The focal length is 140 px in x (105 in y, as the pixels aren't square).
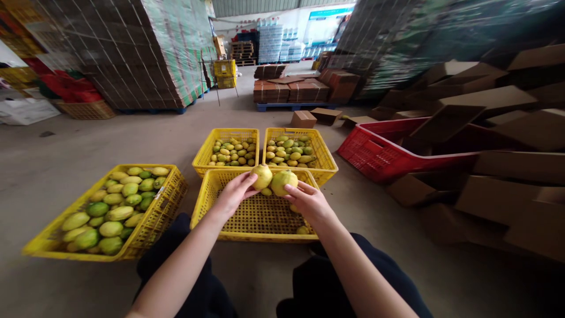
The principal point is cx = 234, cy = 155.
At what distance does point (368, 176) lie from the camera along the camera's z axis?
964 millimetres

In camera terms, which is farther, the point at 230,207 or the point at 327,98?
the point at 327,98

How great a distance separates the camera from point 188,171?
1027 millimetres

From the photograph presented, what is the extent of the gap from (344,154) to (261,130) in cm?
73.9

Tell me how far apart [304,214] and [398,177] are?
970mm

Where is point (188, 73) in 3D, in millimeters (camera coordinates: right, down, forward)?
(-589, -1402, 1795)

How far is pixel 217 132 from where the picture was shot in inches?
41.51

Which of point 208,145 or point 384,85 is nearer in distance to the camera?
point 208,145

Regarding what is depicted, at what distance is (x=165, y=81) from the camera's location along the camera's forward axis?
1520 millimetres

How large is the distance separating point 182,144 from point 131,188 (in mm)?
762

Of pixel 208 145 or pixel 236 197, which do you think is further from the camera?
pixel 208 145

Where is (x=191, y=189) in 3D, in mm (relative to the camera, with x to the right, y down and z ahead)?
(-281, 301, 930)

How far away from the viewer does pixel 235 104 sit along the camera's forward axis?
6.825 feet

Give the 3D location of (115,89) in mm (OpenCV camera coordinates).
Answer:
(-1394, -1034, 1642)

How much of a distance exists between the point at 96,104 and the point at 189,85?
1264 mm

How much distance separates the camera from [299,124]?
4.228ft

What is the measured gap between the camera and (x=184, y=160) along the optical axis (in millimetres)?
1156

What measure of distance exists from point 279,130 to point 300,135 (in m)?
0.160

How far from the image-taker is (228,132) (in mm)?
1064

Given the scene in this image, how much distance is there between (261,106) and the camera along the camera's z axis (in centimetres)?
173.5

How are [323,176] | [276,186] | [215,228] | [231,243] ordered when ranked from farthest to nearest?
1. [323,176]
2. [231,243]
3. [276,186]
4. [215,228]

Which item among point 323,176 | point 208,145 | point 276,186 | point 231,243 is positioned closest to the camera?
point 276,186

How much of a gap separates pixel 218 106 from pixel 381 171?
1.963 meters
